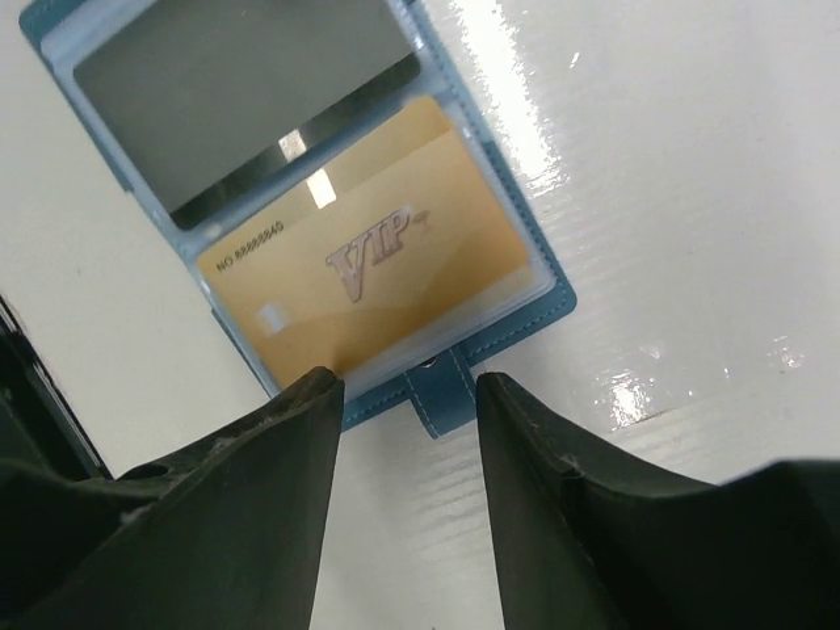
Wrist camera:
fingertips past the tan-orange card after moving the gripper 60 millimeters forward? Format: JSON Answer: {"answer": true}
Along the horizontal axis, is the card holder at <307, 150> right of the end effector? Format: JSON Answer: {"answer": false}
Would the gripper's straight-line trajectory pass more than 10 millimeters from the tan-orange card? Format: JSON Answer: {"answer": true}
